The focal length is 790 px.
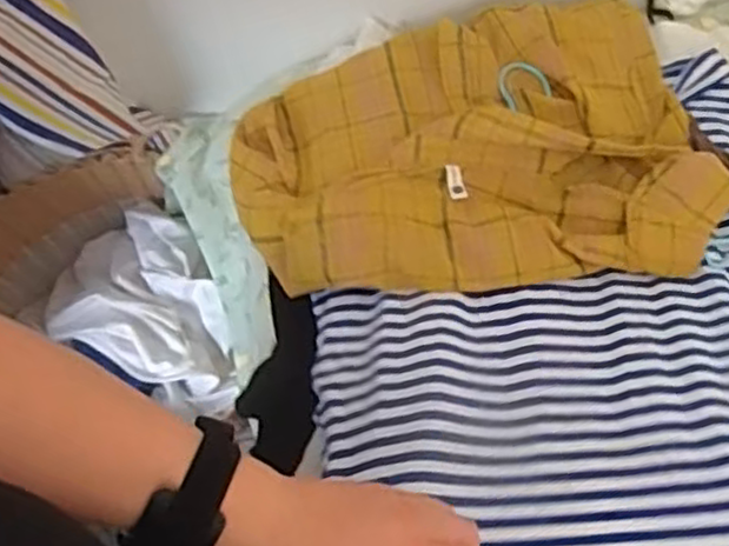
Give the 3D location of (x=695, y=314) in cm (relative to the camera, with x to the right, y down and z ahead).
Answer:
(30.0, 3.8, 68.7)

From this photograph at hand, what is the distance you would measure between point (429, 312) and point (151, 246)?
50.7 cm

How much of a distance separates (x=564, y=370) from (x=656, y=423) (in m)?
0.088

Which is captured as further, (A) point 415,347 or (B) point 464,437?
(A) point 415,347

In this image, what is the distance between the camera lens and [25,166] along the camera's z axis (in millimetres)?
1020

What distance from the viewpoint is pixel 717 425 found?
23.52 inches

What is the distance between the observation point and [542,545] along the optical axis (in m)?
0.526

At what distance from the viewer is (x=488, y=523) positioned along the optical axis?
0.542 m

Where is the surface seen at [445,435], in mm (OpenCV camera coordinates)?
(63, 124, 603)

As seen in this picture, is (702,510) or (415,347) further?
(415,347)

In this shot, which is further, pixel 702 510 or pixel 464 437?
pixel 464 437

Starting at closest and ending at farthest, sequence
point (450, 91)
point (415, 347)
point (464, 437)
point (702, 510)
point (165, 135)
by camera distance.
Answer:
point (702, 510) → point (464, 437) → point (415, 347) → point (450, 91) → point (165, 135)

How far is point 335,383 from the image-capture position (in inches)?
26.54

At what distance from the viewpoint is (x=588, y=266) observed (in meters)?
0.720

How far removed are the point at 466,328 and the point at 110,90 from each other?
1.485ft

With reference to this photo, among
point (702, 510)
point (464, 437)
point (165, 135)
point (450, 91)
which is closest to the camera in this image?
point (702, 510)

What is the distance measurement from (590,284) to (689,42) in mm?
353

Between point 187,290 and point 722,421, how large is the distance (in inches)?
26.64

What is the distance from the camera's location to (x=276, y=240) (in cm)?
76.7

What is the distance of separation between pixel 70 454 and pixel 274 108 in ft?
1.743

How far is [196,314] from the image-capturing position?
104.2cm

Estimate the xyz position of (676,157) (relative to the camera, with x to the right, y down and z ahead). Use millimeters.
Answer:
(300, -112, 729)

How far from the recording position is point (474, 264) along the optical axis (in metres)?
0.713
